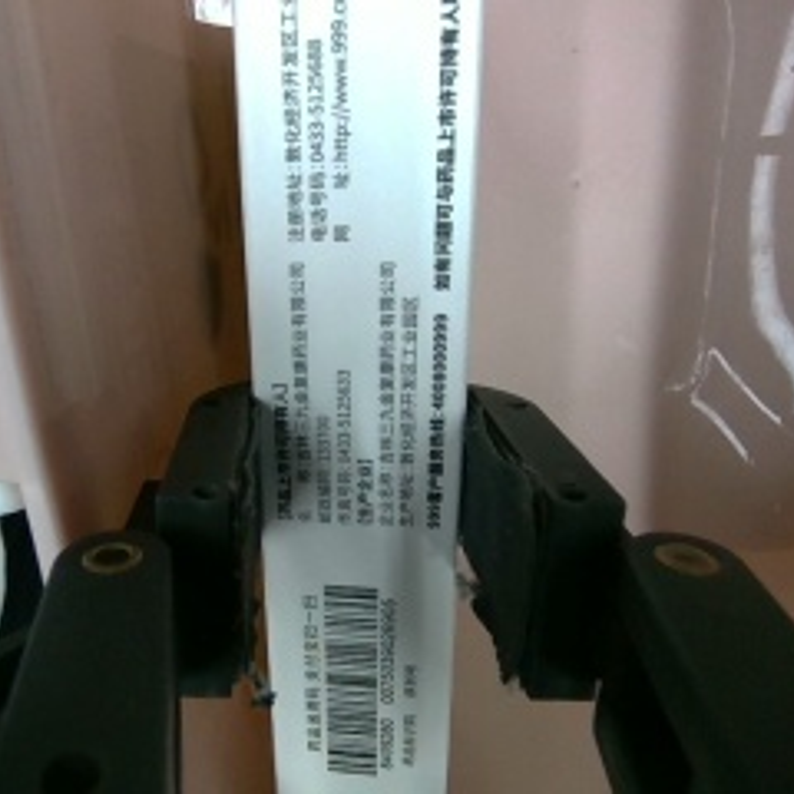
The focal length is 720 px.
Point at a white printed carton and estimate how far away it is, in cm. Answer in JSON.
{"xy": [358, 249], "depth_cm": 7.4}
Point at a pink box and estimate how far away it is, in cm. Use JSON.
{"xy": [593, 200], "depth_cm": 17.0}
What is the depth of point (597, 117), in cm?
16.4
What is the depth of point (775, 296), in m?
0.172
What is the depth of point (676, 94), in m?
0.160
